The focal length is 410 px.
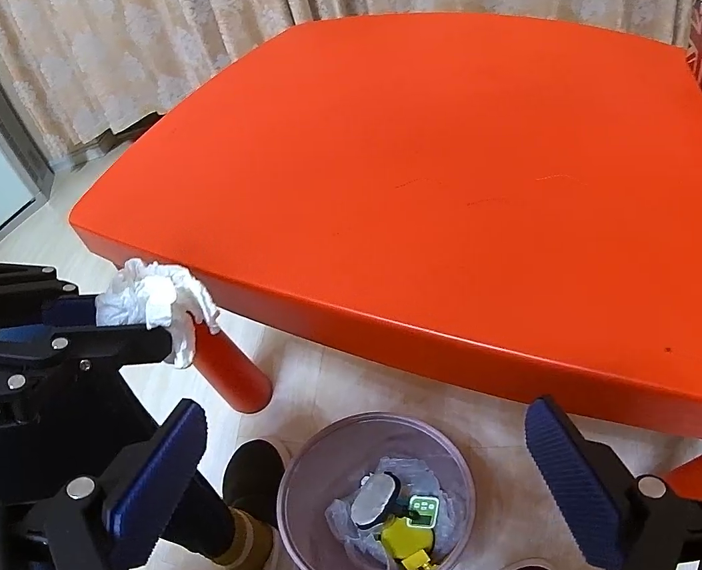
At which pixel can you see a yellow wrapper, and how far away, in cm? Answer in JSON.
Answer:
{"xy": [406, 542], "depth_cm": 46.5}

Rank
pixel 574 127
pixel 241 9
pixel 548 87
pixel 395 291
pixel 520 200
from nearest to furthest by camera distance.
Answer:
pixel 395 291 → pixel 520 200 → pixel 574 127 → pixel 548 87 → pixel 241 9

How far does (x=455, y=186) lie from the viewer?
25.0 centimetres

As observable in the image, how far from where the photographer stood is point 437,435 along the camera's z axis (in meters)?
0.41

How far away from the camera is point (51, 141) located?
4.891ft

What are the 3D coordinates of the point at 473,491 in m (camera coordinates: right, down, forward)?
(0.121, 0.206, 0.360)

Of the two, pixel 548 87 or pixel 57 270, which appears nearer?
pixel 548 87

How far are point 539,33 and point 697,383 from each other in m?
0.46

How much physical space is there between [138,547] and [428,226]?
210 millimetres

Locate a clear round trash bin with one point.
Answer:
(296, 499)

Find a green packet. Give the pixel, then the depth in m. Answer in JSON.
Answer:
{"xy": [423, 511], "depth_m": 0.485}

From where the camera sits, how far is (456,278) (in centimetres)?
20.6

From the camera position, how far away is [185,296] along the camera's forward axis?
0.15 meters

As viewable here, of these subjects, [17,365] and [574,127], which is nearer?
[17,365]

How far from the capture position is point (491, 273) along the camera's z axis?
0.664 feet

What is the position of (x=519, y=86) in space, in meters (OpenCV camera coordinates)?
(0.153, -0.183, 0.323)

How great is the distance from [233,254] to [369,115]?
171mm

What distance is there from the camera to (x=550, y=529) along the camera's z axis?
0.47m

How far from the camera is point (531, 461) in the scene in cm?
54.0

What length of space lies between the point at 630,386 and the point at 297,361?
0.65m
